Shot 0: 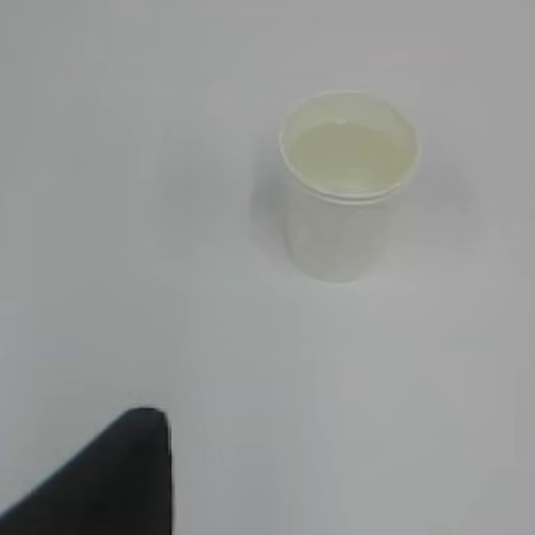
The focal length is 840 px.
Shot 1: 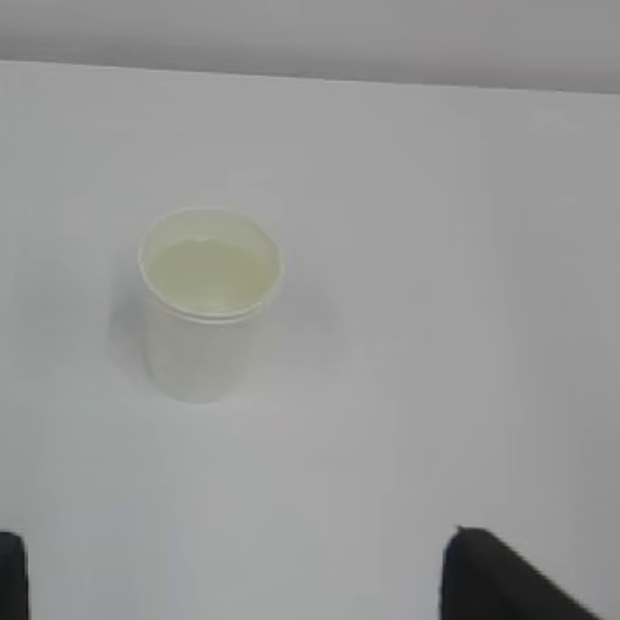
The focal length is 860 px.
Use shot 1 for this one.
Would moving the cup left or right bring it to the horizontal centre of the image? right
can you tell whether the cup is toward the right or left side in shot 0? right
